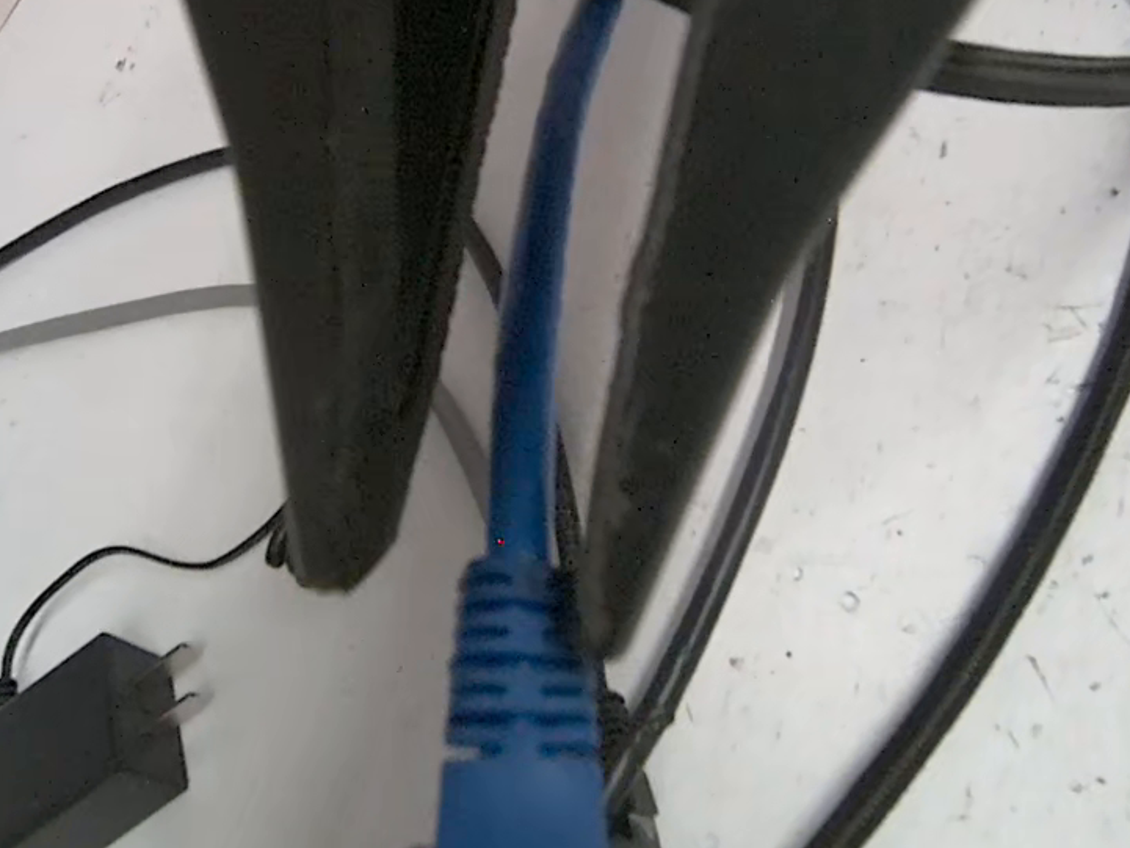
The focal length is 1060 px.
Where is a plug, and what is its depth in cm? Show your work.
Pixel: (72, 756)
Edge pixels: (19, 690), (122, 834)
Span in the image = sqrt((122 - 19)**2 + (834 - 690)**2) = 177 px
Physical span ~ 4.1 cm
Distance from the camera = focal length * physical span / span in the image = 1060 * 4.1 / 177 = 24.6 cm
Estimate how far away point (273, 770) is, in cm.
24.5
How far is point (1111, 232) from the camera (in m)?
0.22
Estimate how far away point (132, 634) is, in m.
0.29
